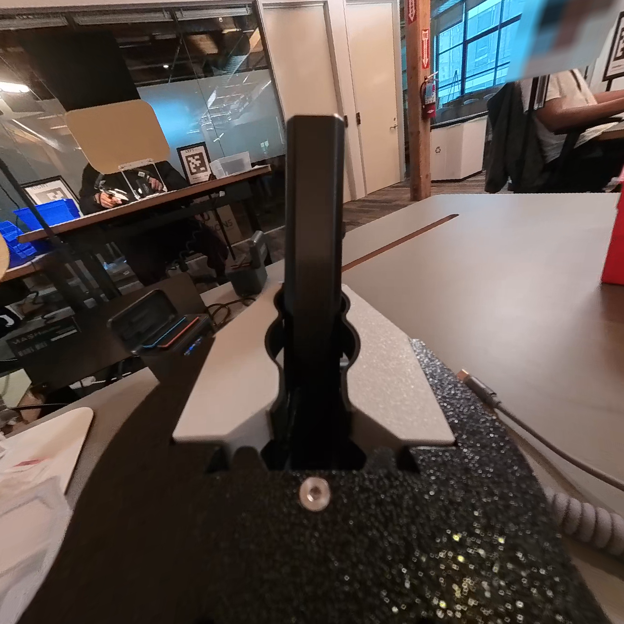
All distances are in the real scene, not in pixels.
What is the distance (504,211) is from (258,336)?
60.8 centimetres

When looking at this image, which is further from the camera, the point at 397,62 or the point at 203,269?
the point at 397,62

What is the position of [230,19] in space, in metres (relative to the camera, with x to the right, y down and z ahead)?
(-0.918, -3.291, 2.941)

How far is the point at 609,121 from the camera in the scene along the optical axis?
4.289 ft

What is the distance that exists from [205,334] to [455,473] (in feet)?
0.98

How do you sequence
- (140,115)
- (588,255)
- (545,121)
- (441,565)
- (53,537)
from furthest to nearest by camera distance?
(545,121), (140,115), (588,255), (53,537), (441,565)

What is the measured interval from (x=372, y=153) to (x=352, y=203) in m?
0.97

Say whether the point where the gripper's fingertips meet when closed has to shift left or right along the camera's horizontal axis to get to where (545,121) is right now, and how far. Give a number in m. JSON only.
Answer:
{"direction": "right", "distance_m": 1.265}

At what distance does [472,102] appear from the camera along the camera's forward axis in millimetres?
4070

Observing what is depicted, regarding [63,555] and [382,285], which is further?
[382,285]

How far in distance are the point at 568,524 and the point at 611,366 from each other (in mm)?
139

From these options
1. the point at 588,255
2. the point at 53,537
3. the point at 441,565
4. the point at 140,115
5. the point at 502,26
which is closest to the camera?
the point at 441,565

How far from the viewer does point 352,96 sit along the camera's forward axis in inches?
151.83

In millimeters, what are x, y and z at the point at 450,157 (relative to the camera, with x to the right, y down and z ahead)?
(2026, -2269, 3836)

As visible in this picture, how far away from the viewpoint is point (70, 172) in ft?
8.88

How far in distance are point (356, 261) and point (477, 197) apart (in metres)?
0.40

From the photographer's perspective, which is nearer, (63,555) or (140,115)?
(63,555)

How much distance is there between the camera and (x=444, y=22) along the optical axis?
4.11 meters

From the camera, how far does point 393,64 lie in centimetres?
404.5

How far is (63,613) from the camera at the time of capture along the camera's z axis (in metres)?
0.04

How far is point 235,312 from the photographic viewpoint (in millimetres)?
414

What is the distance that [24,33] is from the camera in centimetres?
231.2

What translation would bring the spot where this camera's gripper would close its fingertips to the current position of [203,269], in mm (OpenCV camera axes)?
(-1199, -450, 2744)

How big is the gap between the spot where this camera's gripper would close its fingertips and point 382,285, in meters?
0.25

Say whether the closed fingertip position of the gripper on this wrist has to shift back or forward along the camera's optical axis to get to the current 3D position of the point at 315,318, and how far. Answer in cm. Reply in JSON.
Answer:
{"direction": "back", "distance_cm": 4.6}

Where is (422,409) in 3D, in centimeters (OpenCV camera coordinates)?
(3.0, 2.6, 7.0)

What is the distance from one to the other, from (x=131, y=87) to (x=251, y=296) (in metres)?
1.30
